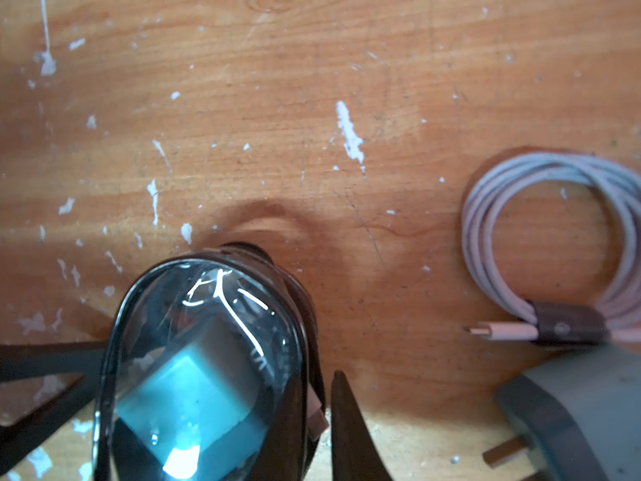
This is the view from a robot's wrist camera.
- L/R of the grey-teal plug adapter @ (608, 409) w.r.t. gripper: Right
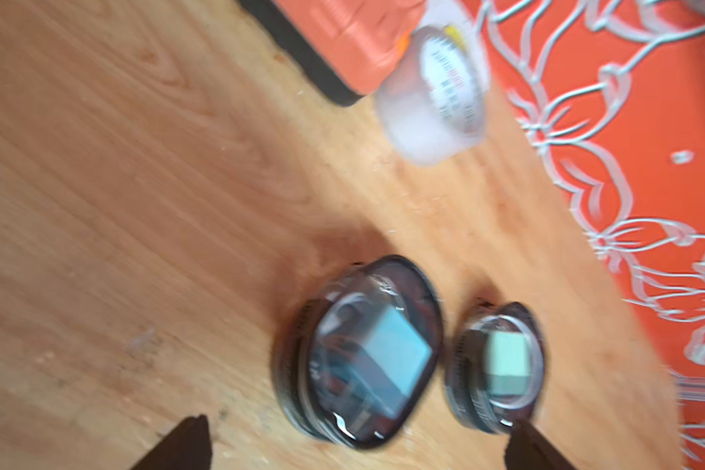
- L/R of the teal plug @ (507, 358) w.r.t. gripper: Right
